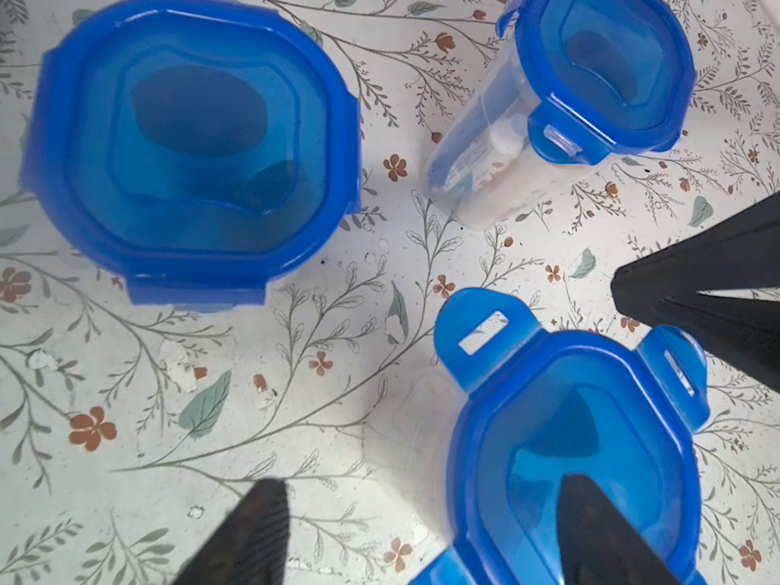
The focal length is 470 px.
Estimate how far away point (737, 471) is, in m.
0.33
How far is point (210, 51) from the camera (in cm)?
14.7
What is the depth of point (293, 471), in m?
0.24
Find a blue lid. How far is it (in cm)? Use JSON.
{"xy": [184, 91], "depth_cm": 14.3}
